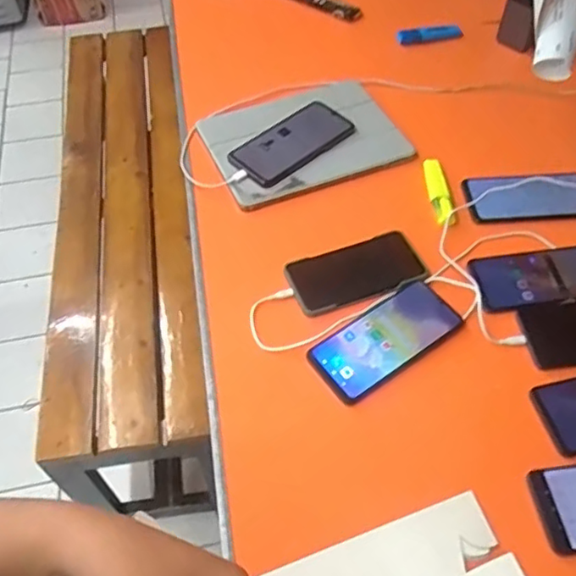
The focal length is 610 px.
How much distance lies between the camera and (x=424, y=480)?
557 millimetres

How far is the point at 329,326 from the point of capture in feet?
2.152

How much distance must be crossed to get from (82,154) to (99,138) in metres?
0.052

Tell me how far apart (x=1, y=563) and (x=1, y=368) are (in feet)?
4.572

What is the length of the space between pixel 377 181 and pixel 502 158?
29.8cm

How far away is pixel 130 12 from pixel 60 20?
0.265m

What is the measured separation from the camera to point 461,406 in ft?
1.973

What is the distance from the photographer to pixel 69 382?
1.004 metres

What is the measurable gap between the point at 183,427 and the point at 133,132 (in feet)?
2.329

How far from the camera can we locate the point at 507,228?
74.4 cm

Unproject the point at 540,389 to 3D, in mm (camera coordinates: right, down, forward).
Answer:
(255, 102, 617)

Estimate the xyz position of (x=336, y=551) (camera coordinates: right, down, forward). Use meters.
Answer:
(0.042, 0.225, 0.521)

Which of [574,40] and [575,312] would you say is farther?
[575,312]

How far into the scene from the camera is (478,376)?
2.043 feet

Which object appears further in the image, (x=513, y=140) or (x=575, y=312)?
(x=513, y=140)

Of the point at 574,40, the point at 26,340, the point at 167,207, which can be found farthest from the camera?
the point at 26,340

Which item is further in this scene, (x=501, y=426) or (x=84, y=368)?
(x=84, y=368)

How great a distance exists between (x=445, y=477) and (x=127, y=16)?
91.58 inches

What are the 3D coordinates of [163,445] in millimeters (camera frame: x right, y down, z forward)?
(-197, 250, 963)

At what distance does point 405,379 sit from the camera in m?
0.619

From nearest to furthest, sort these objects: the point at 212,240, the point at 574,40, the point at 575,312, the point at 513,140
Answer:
the point at 574,40 < the point at 575,312 < the point at 212,240 < the point at 513,140

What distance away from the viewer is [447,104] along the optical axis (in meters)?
0.933

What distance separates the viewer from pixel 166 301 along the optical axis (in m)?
1.103
